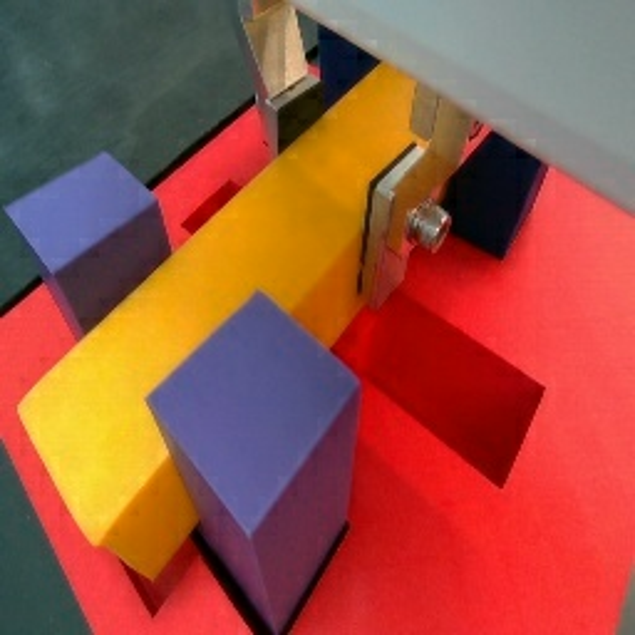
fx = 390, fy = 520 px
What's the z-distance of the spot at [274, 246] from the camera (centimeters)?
About 11.4 centimeters

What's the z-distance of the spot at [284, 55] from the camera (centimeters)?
About 12.5 centimeters

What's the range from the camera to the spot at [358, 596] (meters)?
About 0.106 meters

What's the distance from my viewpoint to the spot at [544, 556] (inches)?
About 4.2 inches

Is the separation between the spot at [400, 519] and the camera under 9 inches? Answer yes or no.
Yes

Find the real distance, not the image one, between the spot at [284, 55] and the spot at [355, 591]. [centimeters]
About 12.4 centimeters

